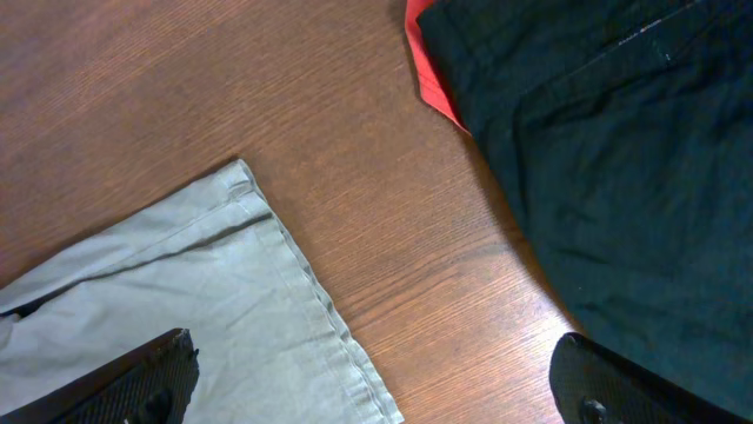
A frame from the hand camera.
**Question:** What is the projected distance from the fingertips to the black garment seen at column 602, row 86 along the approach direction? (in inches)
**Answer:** In the pointing direction, the distance still to close between the jaws and the black garment is 7.8 in.

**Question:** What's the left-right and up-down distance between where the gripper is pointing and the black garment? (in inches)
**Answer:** To face the black garment head-on, the hand should translate 6.1 in right and 1.6 in up.

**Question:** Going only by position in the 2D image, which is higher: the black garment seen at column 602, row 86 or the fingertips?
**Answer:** The black garment seen at column 602, row 86 is higher in the 2D image.

